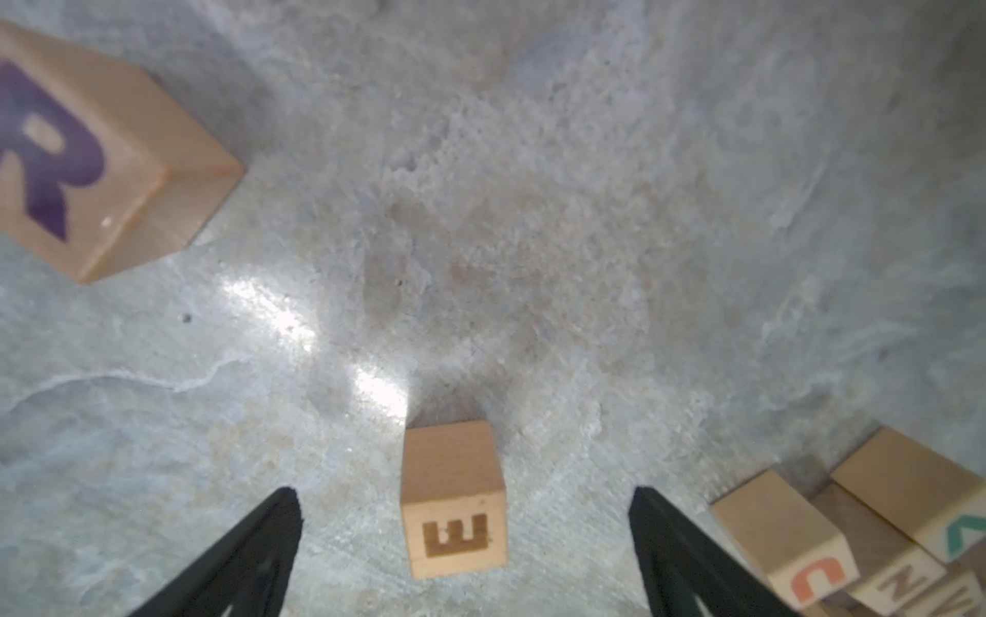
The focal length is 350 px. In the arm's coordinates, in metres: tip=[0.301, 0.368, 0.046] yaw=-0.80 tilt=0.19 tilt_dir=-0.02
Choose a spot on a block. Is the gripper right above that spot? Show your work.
Block: at (453, 489)
Where the gripper would land: (472, 494)
Gap right in the image ≈ -0.006 m
Gap up in the image ≈ 0.001 m
Image right, in the arm's axes = (cos(yaw), sin(yaw)) = (cos(-0.80), sin(-0.80)) = (0.697, -0.717)
Image up, in the arm's axes = (-sin(yaw), cos(yaw)) = (0.717, 0.697)
Move = gap right × image right + gap up × image up = -0.006 × (0.697, -0.717) + 0.001 × (0.717, 0.697) = (-0.003, 0.005) m
Target = tip + move = (0.301, 0.368) + (-0.003, 0.005) = (0.298, 0.373) m
Length of the move = √((-0.003)² + 0.005²) = 0.006 m
Lined up (within 0.02 m)? 0.006 < 0.02, so yes
